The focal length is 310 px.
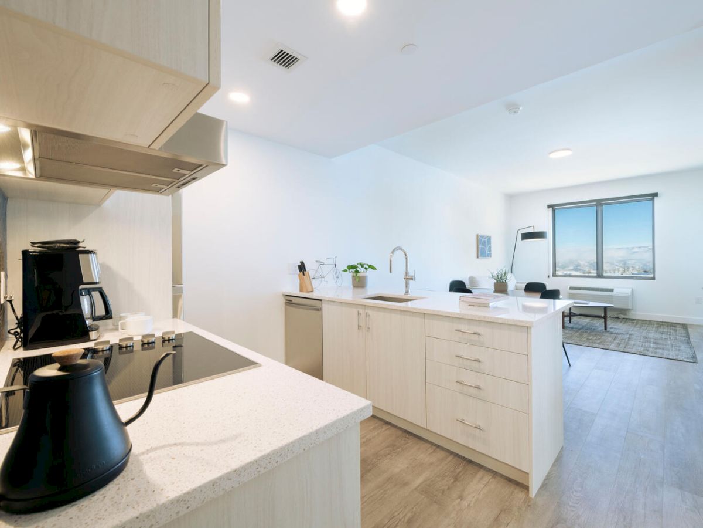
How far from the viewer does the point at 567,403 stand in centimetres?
262

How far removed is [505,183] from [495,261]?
1692mm

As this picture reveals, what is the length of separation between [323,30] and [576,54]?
1.44 meters

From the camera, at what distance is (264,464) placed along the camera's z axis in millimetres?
540

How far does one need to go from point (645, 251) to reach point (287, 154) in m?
6.99

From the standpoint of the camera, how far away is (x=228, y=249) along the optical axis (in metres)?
2.74

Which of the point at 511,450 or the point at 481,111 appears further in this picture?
the point at 481,111

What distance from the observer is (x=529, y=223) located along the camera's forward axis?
24.0 ft

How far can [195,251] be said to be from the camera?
101 inches

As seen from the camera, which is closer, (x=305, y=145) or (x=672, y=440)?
(x=672, y=440)

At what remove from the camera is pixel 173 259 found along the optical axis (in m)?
1.85

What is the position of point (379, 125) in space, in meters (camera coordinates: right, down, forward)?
(0.24, -1.19, 2.69)

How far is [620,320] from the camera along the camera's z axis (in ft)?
19.6

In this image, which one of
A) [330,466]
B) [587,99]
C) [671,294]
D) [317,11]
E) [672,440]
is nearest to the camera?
[330,466]

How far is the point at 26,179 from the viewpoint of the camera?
1.07 metres

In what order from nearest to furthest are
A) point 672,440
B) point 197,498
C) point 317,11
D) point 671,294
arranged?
point 197,498, point 317,11, point 672,440, point 671,294

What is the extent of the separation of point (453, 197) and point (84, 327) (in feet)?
17.6

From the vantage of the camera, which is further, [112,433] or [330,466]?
[330,466]

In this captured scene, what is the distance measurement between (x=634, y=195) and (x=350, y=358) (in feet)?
22.4

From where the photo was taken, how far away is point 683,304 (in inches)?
220

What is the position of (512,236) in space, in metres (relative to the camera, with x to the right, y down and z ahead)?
(3.90, -0.68, 7.57)

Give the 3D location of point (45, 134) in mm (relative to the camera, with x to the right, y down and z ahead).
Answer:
(-736, -311, 752)

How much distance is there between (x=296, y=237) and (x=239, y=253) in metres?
0.61
